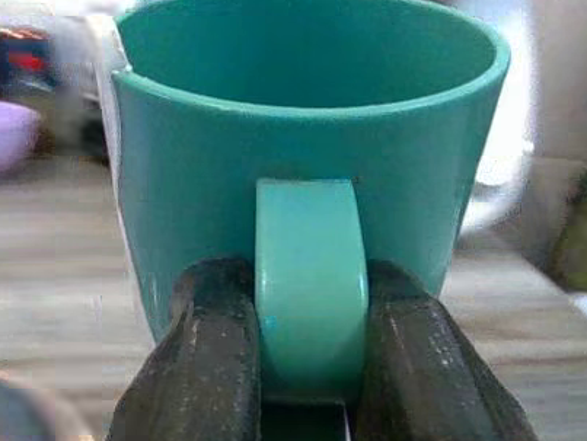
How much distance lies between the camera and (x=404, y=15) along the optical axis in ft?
0.484

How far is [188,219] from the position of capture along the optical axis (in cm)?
10.0

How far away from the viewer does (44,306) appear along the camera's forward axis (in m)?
0.359

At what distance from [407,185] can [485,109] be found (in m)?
0.021

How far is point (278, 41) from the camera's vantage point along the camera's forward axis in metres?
0.157

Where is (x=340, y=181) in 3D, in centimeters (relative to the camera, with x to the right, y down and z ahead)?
(0.7, -0.6, 8.9)

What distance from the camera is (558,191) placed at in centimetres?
89.4

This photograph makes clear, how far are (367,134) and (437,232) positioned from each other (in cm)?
3.3

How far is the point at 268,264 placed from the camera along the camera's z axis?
0.250 feet

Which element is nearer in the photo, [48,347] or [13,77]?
[48,347]

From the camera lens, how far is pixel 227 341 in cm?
6.7

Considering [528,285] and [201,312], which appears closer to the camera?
[201,312]

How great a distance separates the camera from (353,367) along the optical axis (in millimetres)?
72

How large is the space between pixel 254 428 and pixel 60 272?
385mm

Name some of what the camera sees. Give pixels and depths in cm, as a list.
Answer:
- upright teal mug (306, 171): 8.8 cm

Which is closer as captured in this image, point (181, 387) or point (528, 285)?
point (181, 387)

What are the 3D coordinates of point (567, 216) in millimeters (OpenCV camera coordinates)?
(371, -5, 841)
